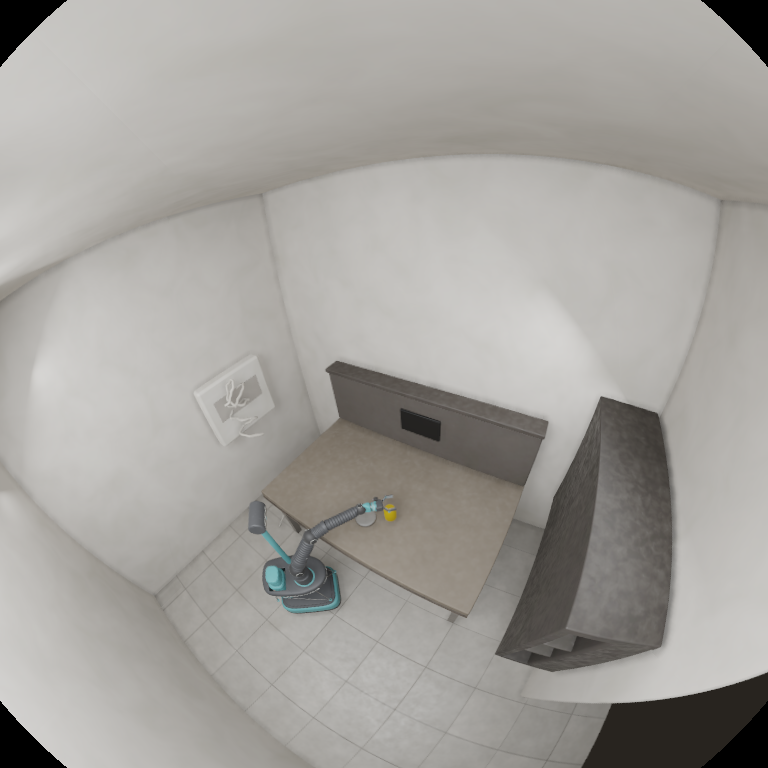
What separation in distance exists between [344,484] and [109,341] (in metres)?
2.160

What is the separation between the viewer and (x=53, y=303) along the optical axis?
40.73 inches

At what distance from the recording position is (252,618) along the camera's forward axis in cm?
195.0

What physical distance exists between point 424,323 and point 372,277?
0.510 metres

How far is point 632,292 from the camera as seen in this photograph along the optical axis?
116.0cm

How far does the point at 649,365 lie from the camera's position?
127.0 centimetres

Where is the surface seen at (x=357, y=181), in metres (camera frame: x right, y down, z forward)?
(-0.179, -1.369, 1.706)

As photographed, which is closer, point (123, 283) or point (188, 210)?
point (123, 283)

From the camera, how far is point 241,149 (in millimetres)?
664

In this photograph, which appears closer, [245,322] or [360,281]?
[360,281]

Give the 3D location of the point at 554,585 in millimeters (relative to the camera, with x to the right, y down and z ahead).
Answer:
(794, 938, 1017)

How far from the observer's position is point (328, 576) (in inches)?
83.98

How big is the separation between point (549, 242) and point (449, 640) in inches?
113.40

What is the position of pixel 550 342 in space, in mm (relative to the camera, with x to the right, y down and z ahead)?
(1006, -251, 1611)

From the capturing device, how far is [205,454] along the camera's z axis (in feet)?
7.984

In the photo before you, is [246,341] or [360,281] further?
[246,341]

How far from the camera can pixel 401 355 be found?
235.2 centimetres

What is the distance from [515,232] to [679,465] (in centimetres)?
151.4

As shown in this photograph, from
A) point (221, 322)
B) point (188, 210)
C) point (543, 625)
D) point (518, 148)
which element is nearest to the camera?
point (543, 625)

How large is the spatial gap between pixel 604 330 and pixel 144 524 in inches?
150.30

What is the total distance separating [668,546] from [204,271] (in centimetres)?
335.8

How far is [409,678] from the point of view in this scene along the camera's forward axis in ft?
4.970

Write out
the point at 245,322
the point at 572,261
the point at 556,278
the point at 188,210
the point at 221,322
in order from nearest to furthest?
the point at 572,261, the point at 556,278, the point at 188,210, the point at 221,322, the point at 245,322
